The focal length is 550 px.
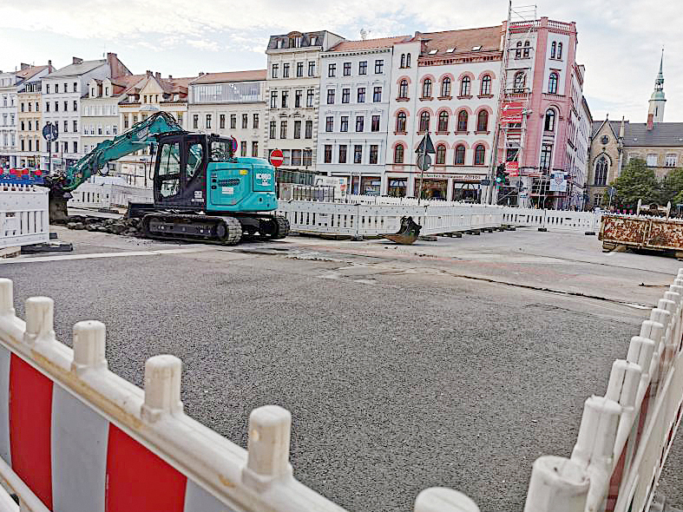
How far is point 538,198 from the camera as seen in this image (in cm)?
5052

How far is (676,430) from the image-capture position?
418 cm

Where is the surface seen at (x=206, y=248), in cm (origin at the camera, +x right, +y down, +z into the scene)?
(-345, -19, 1391)

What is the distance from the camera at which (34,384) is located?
6.95ft

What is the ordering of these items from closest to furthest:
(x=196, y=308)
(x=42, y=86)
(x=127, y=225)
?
1. (x=196, y=308)
2. (x=127, y=225)
3. (x=42, y=86)

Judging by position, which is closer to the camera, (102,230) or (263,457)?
(263,457)

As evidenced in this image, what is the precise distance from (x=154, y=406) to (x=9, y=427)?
128 cm

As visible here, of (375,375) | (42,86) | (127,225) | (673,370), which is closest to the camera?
(673,370)

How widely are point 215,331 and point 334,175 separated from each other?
53.3 m

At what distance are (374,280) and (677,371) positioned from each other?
21.4ft

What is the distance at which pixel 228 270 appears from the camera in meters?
10.3

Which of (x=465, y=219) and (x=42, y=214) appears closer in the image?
(x=42, y=214)

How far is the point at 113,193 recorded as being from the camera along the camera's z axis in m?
28.6

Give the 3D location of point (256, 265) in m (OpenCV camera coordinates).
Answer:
(-1.72, 0.20, 11.00)

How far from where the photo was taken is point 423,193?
53936 millimetres

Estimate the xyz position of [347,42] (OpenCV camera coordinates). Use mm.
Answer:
(660, -23233, 59290)

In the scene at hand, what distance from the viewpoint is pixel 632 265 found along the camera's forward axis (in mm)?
14651

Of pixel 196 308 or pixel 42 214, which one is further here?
pixel 42 214

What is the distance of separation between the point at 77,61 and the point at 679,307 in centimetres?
8679

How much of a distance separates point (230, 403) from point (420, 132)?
52567 millimetres

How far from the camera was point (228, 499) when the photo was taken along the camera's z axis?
4.21 feet

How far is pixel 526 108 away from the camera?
49186 mm

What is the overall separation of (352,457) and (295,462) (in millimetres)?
352
